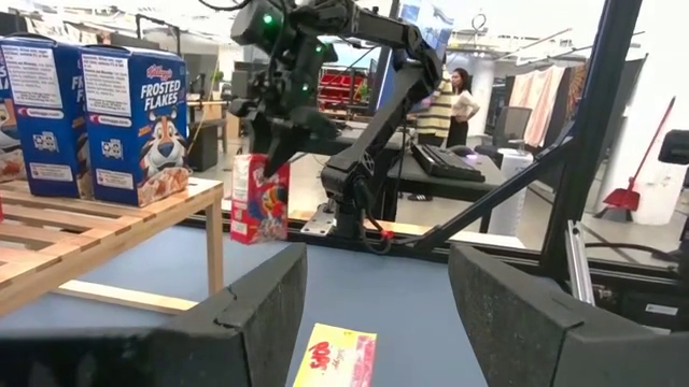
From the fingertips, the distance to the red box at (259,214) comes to 40cm.
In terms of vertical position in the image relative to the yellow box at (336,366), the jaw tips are further up.
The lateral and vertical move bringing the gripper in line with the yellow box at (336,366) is 2cm to the left and 10cm down.
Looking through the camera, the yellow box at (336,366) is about 19cm away.
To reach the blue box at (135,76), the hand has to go left.
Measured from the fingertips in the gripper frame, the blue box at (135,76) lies 17cm to the left, 5cm up and 18cm forward.
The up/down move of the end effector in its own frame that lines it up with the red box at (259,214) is 13cm down.
